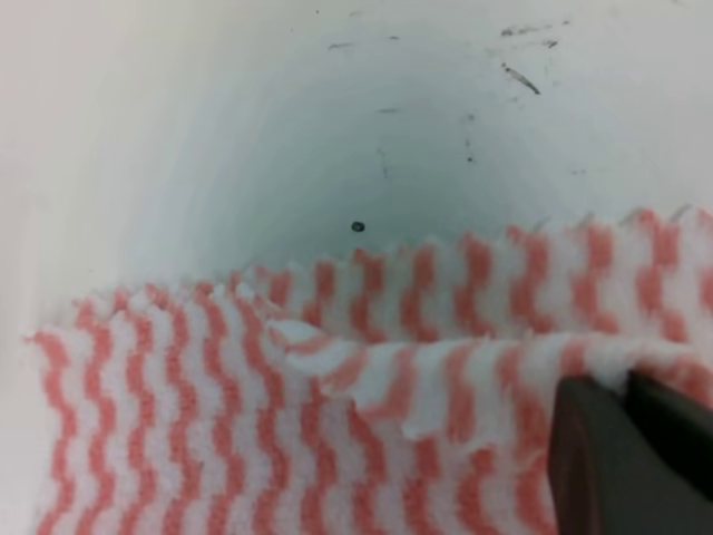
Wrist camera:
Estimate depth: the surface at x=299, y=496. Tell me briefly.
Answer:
Along the camera's viewing axis, the surface at x=299, y=496 is 156mm out.
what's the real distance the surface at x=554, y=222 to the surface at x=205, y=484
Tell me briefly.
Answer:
The Euclidean distance from the surface at x=554, y=222 to the surface at x=205, y=484 measures 110mm.
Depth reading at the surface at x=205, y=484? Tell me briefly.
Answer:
Measured from the camera, the surface at x=205, y=484 is 166mm away.
